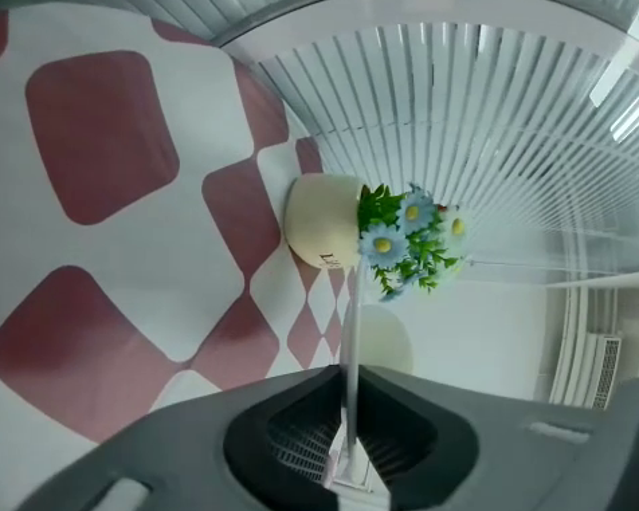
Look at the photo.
[request] How far away does the surface at (423, 240) sit from the point where this was shot in cm?
[reply] 14.6 cm
[request] From the camera's point of view, is the surface at (314, 239) or the surface at (238, 231) farther away?
[reply] The surface at (314, 239)
[request] What's the camera depth reading for the surface at (431, 134) in cm?
[reply] 24.4 cm
[request] The surface at (489, 171) and the surface at (383, 106): which is further from the camera?
[reply] The surface at (489, 171)
[request] What's the z-distance of the surface at (407, 122) from the camera in cm?
[reply] 23.6 cm
[request] What's the spatial distance between the surface at (431, 134) and the surface at (423, 240) in cm?
[reply] 20.9 cm
[request] how far is it the surface at (238, 231) to the surface at (383, 106)
[cm]
[reply] 23.4 cm
